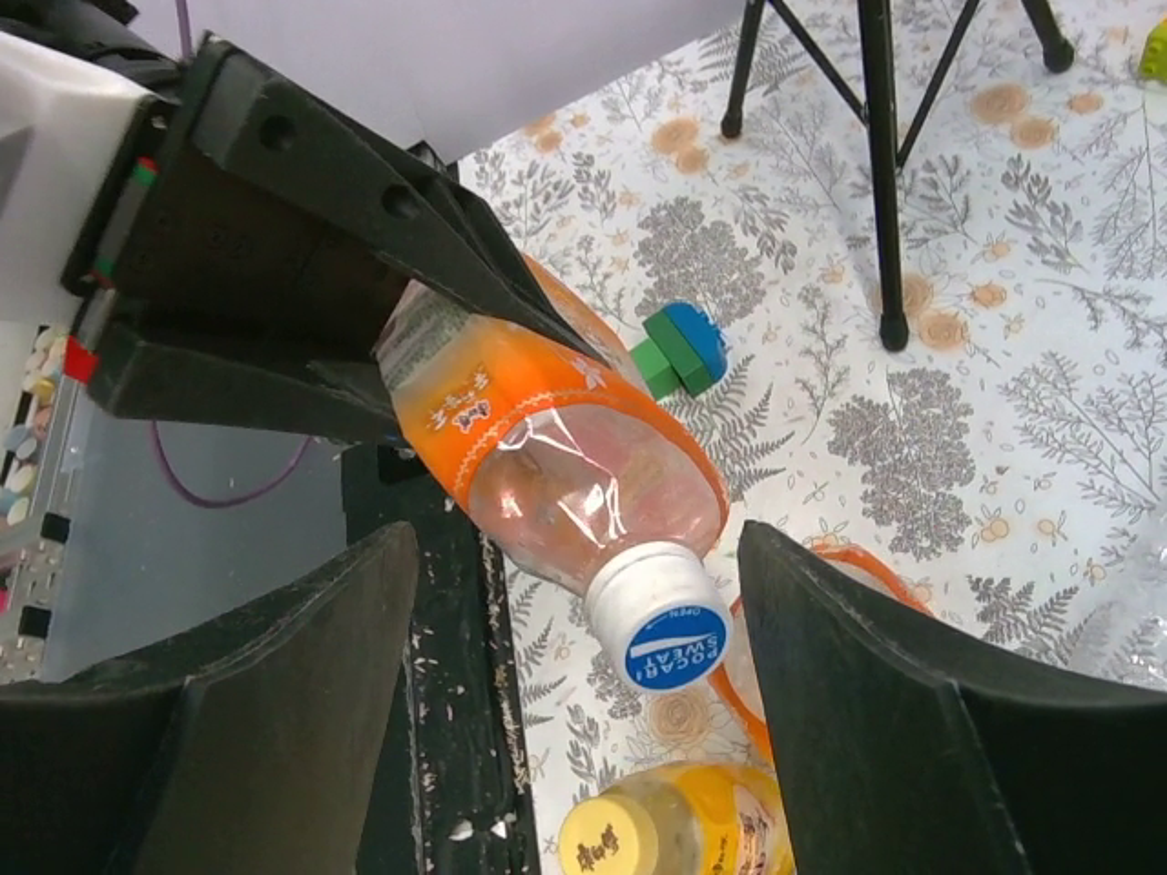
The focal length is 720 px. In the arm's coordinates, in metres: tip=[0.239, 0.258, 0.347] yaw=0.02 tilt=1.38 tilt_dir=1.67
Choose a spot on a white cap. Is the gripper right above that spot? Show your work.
White cap: pixel (653, 609)
Where the gripper would land: (611, 566)
Offset right in the picture ≈ 0.011 m
Offset up in the picture ≈ -0.012 m
Picture right, in the arm's axes = (cos(yaw), sin(yaw)) = (cos(0.02), sin(0.02)) = (1.000, 0.020)
Picture up, in the arm's axes = (-sin(yaw), cos(yaw)) = (-0.020, 1.000)
Move = offset right × picture right + offset up × picture up = 0.011 × (1.000, 0.020) + (-0.012) × (-0.020, 1.000) = (0.011, -0.012) m
Goal = tip + move = (0.239, 0.258) + (0.011, -0.012) = (0.250, 0.246) m
Length of the move = √(0.011² + (-0.012)²) = 0.016 m
Lined up (within 0.02 m)? 0.016 < 0.02, so yes
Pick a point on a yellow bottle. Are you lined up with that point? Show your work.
Yellow bottle: pixel (686, 819)
Where the gripper would land: (611, 566)
Offset right in the picture ≈ -0.021 m, ignoring height (the point only appears right of the landing spot because of the viewpoint)
Offset up in the picture ≈ -0.051 m
Picture right, in the arm's axes = (cos(yaw), sin(yaw)) = (cos(0.02), sin(0.02)) = (1.000, 0.020)
Picture up, in the arm's axes = (-sin(yaw), cos(yaw)) = (-0.020, 1.000)
Move = offset right × picture right + offset up × picture up = -0.021 × (1.000, 0.020) + (-0.051) × (-0.020, 1.000) = (-0.020, -0.051) m
Goal = tip + move = (0.239, 0.258) + (-0.020, -0.051) = (0.219, 0.207) m
Length of the move = √((-0.020)² + (-0.051)²) = 0.055 m
Lined up (within 0.02 m)? 0.055 ≥ 0.02, so no
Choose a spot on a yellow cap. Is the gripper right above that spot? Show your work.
Yellow cap: pixel (609, 833)
Where the gripper would land: (611, 566)
Offset right in the picture ≈ -0.037 m
Offset up in the picture ≈ -0.055 m
Picture right, in the arm's axes = (cos(yaw), sin(yaw)) = (cos(0.02), sin(0.02)) = (1.000, 0.020)
Picture up, in the arm's axes = (-sin(yaw), cos(yaw)) = (-0.020, 1.000)
Move = offset right × picture right + offset up × picture up = -0.037 × (1.000, 0.020) + (-0.055) × (-0.020, 1.000) = (-0.036, -0.056) m
Goal = tip + move = (0.239, 0.258) + (-0.036, -0.056) = (0.203, 0.202) m
Length of the move = √((-0.036)² + (-0.056)²) = 0.067 m
Lined up (within 0.02 m)? 0.067 ≥ 0.02, so no
